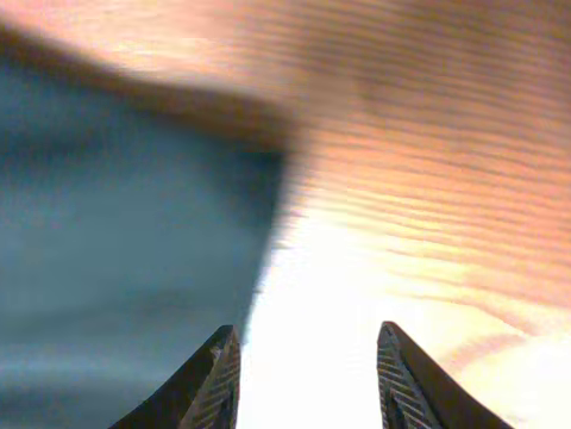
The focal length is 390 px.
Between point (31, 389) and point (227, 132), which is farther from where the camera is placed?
point (31, 389)

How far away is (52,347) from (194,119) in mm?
121

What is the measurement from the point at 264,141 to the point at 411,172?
64 mm

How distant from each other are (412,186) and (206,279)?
9.9cm

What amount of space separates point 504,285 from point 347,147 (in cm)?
10.3

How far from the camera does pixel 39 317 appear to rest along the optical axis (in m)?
0.174

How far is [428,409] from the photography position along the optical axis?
5.8cm

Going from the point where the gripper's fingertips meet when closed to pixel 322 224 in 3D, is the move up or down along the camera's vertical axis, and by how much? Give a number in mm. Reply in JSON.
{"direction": "up", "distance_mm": 30}

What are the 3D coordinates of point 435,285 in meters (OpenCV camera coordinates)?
(0.071, 0.033, 0.178)

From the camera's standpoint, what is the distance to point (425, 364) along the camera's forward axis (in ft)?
0.231

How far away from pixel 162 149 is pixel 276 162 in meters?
0.046

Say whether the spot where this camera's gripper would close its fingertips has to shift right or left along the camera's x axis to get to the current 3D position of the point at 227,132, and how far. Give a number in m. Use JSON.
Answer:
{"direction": "left", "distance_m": 0.028}

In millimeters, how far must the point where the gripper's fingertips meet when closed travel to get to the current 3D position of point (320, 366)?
100

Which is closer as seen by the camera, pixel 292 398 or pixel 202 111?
pixel 202 111

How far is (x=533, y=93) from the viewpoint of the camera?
15.7 centimetres

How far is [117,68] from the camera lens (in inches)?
5.85

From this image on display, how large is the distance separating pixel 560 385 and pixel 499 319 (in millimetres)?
59

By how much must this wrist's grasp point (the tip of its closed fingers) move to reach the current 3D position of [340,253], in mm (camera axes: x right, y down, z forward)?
(20, -17, 77)

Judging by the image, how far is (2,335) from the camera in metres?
0.175

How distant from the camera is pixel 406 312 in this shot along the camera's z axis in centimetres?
18.1

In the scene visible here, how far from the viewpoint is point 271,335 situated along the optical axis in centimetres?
18.1

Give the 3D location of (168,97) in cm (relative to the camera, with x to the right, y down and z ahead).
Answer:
(-4.5, -4.6, 15.2)

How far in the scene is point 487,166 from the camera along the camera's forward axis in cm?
16.4

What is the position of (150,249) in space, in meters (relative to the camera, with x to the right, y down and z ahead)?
(-0.057, 0.015, 0.168)

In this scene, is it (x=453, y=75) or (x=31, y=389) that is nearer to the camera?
(x=453, y=75)
